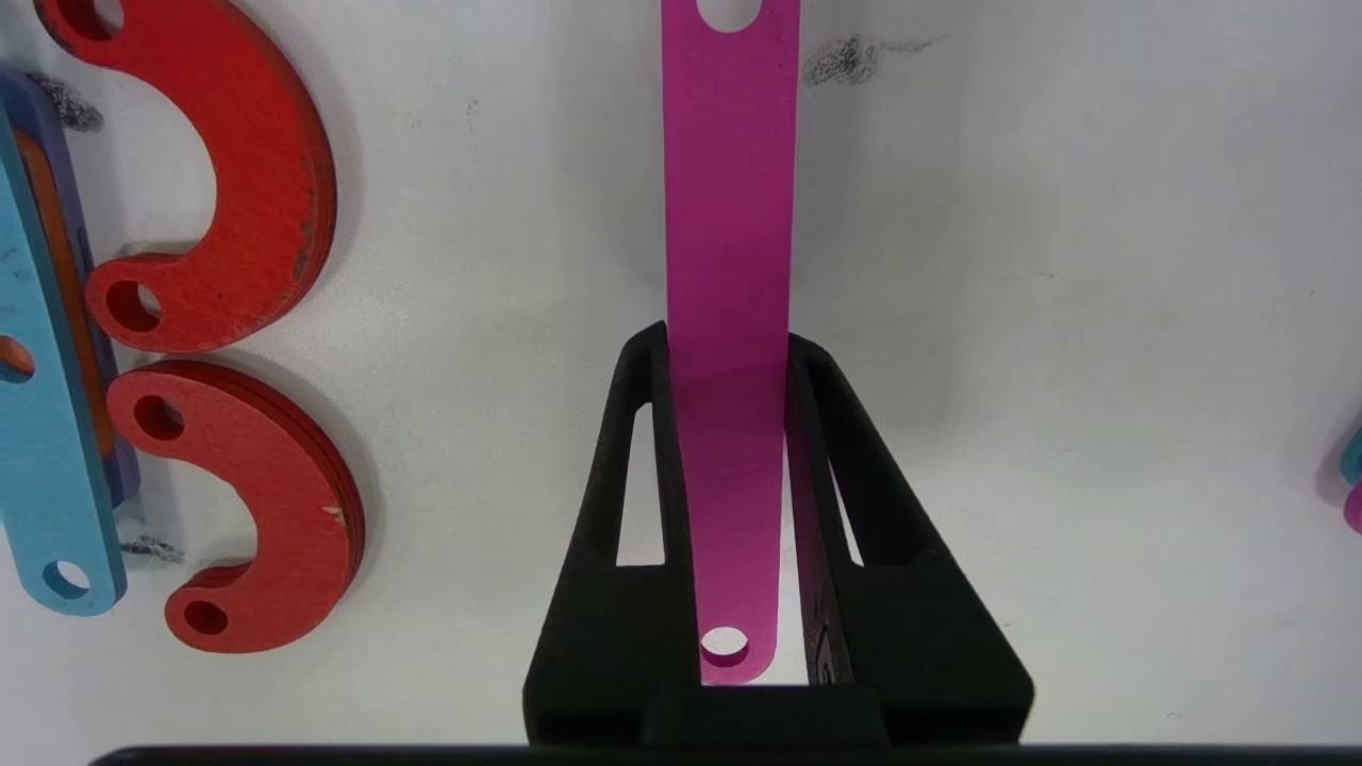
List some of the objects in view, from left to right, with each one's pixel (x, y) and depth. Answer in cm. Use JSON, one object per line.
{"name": "light blue flat bar", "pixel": [55, 504], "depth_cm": 13.8}
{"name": "red curved piece", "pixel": [268, 238], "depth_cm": 12.2}
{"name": "red curved piece", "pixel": [304, 503], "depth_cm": 14.2}

